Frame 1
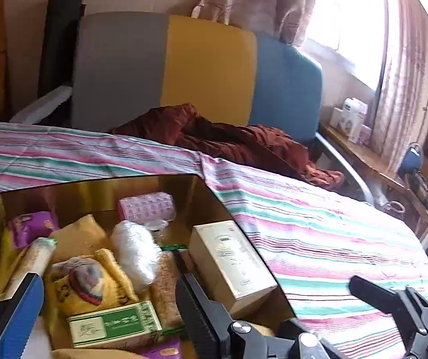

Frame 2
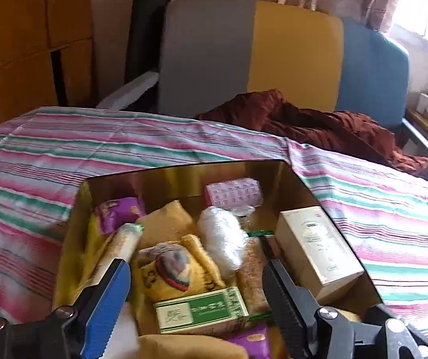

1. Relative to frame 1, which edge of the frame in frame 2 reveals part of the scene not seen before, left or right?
Left.
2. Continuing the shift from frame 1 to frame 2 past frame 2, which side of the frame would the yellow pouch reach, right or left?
Right.
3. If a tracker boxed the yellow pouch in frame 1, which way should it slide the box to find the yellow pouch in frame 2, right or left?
Right.
